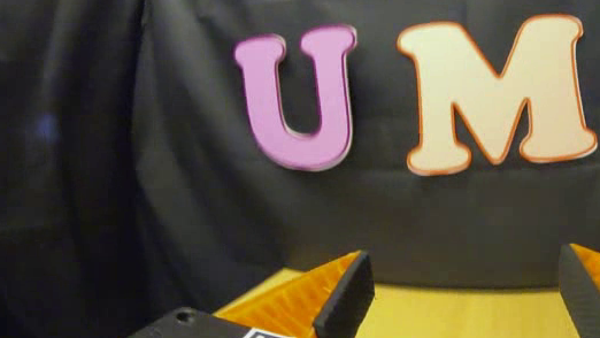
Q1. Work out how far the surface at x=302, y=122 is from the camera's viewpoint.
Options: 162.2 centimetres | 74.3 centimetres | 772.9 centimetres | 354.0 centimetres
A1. 74.3 centimetres

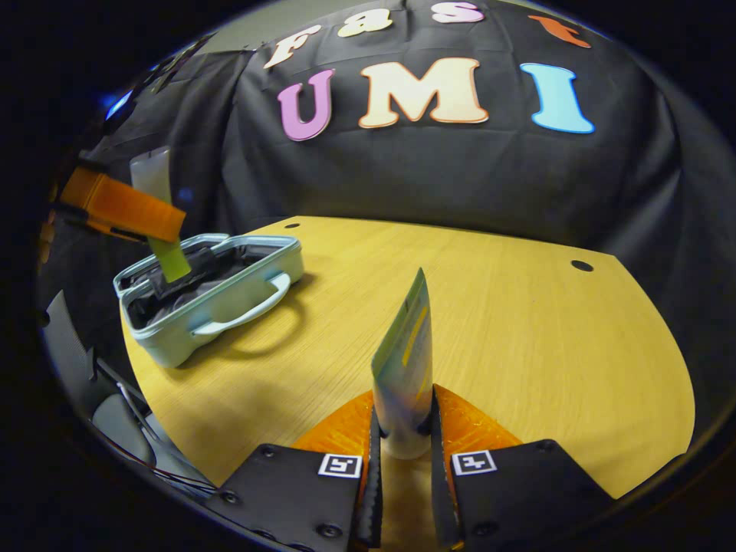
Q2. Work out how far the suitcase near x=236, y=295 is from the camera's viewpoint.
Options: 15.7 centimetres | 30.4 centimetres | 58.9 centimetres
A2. 30.4 centimetres

